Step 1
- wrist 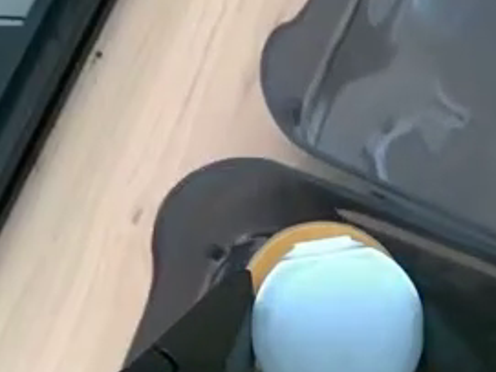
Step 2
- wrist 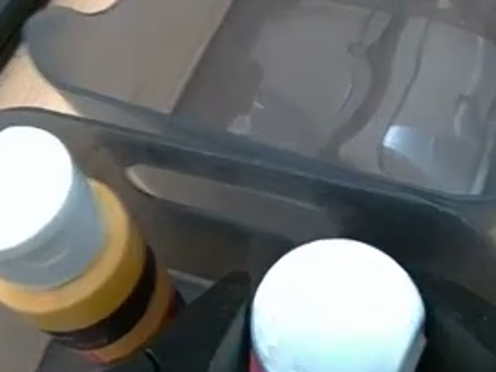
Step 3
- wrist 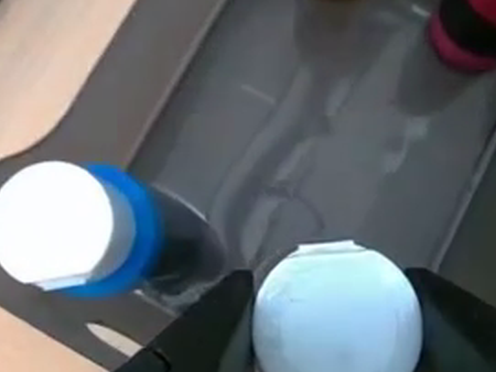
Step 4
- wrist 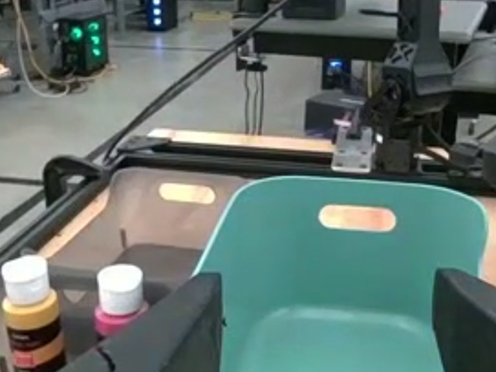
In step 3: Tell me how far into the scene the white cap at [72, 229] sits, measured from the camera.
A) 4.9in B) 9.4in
A
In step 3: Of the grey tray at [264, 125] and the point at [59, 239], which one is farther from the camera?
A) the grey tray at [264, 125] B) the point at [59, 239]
A
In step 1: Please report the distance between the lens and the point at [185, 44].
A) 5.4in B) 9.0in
B
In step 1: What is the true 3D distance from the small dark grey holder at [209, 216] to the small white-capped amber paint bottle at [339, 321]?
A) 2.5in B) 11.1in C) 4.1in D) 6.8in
A
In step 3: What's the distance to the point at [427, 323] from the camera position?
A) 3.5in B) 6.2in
A
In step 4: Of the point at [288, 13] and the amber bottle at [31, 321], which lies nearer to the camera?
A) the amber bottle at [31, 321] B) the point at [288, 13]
A
